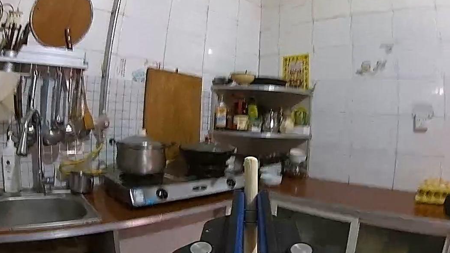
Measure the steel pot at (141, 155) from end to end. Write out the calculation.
True span ~ 17.8 cm
Opposite edges: (141, 135), (141, 175)
Span in the image = 175 - 135 = 40 px
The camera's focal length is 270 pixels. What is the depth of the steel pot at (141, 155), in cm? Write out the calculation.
Distance = focal length * true span / span in the image = 270 * 17.8 / 40 = 120.2 cm
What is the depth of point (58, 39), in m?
1.049
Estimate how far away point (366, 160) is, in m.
1.689
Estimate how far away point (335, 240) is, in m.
1.240
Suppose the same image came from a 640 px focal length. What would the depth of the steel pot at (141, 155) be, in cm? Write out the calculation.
Distance = focal length * true span / span in the image = 640 * 17.8 / 40 = 284.8 cm
